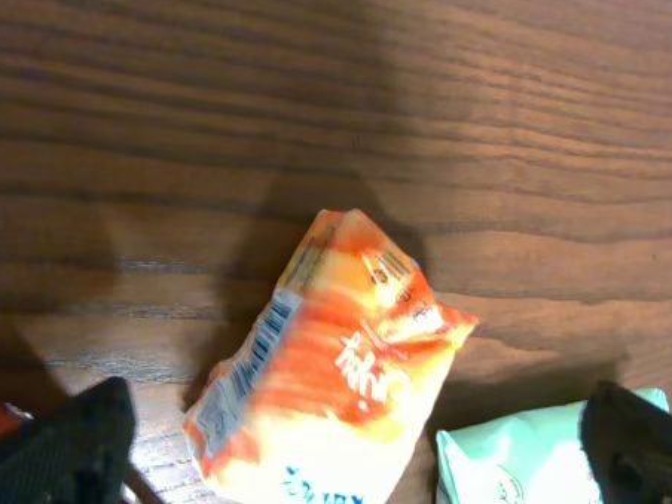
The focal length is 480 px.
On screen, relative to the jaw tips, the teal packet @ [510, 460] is lower.
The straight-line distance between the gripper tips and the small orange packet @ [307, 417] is 0.021 m.
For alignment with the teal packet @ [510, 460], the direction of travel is right.
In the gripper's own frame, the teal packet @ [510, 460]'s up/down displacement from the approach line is 0.062 m down.
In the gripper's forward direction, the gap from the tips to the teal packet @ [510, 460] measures 0.038 m.
